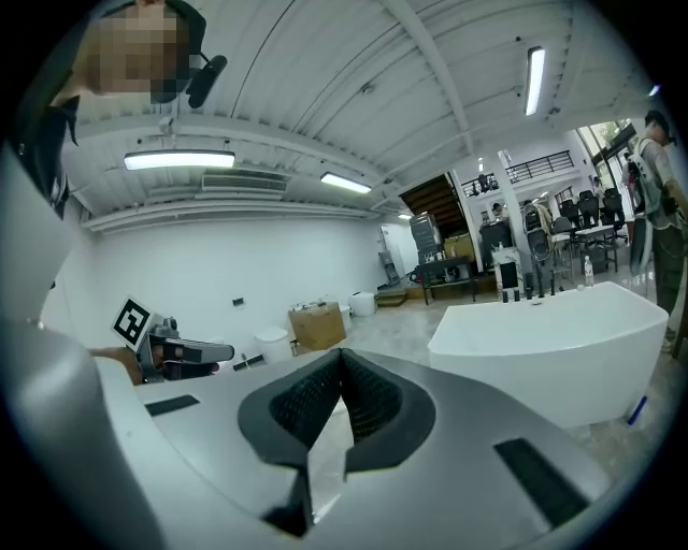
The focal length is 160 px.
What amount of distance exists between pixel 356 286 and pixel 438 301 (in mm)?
2000

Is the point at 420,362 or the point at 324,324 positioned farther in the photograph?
the point at 324,324

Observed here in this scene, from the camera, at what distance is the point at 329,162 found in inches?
92.61

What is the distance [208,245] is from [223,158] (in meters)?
1.52

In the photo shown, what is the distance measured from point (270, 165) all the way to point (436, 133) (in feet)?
8.76

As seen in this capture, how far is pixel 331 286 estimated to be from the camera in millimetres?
3687

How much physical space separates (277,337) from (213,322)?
1.13 metres

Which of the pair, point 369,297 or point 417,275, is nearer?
point 369,297

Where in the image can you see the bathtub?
[560,344]

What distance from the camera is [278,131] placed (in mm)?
1426

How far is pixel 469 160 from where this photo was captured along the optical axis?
2364 millimetres

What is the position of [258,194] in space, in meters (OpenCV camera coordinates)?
(-1.368, -1.230, 2.281)

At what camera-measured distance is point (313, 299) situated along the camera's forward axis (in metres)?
3.32

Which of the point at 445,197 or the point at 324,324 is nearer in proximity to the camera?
the point at 324,324

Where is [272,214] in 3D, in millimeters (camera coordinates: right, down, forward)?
(-1386, -1114, 2898)

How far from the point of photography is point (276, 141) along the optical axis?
144.3 centimetres

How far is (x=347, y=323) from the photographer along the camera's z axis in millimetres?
3041

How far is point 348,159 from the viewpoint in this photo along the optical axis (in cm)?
218.5
